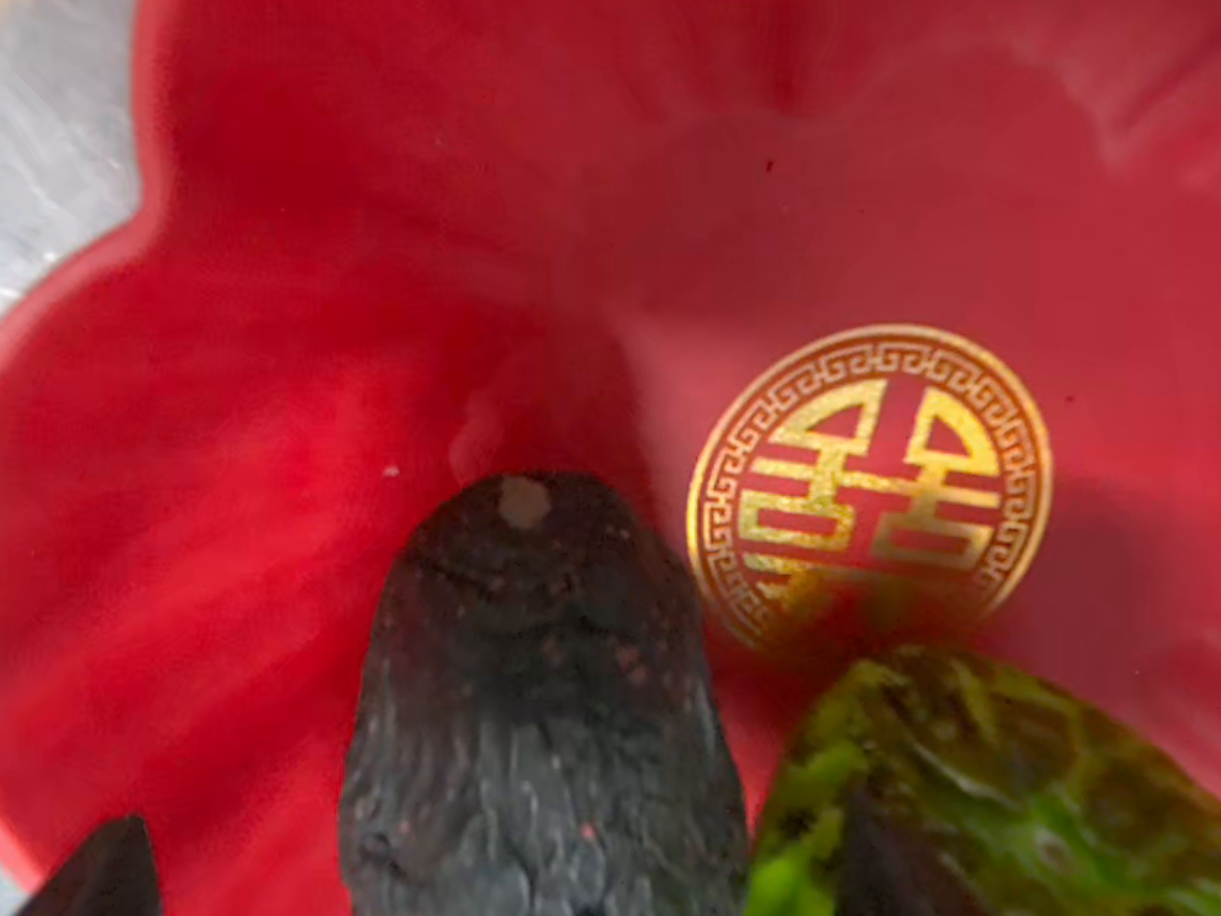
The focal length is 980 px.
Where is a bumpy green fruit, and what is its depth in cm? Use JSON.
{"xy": [1103, 856], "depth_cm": 12.4}
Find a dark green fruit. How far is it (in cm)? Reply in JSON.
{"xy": [539, 795], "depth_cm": 11.4}
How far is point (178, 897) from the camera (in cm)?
13.3
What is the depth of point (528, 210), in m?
0.14
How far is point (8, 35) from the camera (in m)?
0.14
